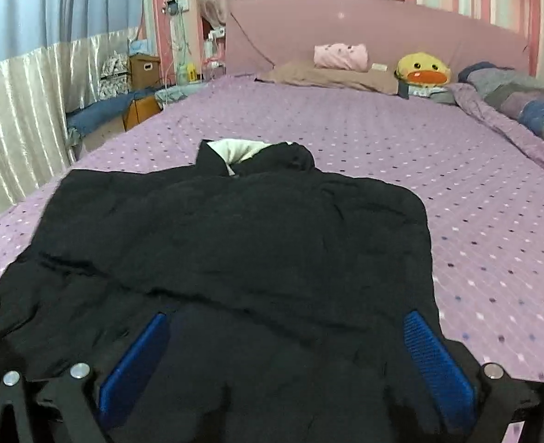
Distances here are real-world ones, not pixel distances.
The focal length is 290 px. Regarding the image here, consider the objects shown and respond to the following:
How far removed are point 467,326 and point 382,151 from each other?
43.6 centimetres

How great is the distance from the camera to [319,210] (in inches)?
10.02

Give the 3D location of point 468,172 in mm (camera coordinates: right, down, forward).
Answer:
(418, -109, 503)

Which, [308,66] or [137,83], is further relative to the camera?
[137,83]

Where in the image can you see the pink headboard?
(378,34)

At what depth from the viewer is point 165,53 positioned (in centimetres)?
178.8

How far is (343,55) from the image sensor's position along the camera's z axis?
128.9 centimetres

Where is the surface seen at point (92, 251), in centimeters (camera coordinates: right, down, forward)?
(-19.7, 3.1, 26.8)

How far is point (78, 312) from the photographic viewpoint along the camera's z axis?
0.225 metres

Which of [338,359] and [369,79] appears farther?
[369,79]

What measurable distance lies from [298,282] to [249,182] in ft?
0.431

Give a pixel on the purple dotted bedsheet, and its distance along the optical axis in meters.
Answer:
(516, 224), 0.349 meters

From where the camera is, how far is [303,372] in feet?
0.603

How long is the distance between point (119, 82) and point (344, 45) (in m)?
1.447

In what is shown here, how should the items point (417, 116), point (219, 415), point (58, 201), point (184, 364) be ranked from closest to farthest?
point (219, 415), point (184, 364), point (58, 201), point (417, 116)

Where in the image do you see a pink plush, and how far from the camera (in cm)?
(341,55), 129.2 cm

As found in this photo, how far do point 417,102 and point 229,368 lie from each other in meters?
1.250

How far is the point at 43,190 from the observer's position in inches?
21.16

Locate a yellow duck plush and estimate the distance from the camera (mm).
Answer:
(422, 69), 1170 mm

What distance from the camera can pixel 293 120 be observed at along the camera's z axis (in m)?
0.771

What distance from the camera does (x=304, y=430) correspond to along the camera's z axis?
0.482ft
